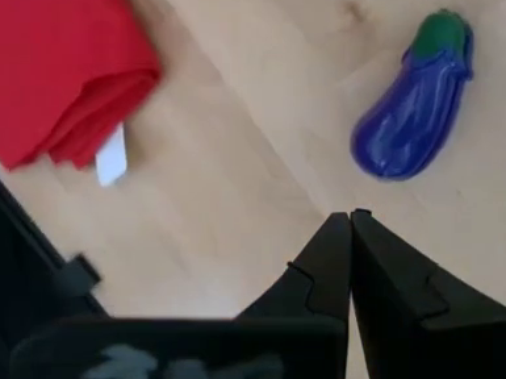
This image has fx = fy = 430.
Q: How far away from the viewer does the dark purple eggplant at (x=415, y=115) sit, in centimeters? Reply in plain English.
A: The dark purple eggplant at (x=415, y=115) lies at roughly 16.5 cm from the camera.
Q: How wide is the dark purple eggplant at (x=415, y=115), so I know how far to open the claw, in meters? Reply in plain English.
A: Width-wise, the dark purple eggplant at (x=415, y=115) comes in at 0.028 m.
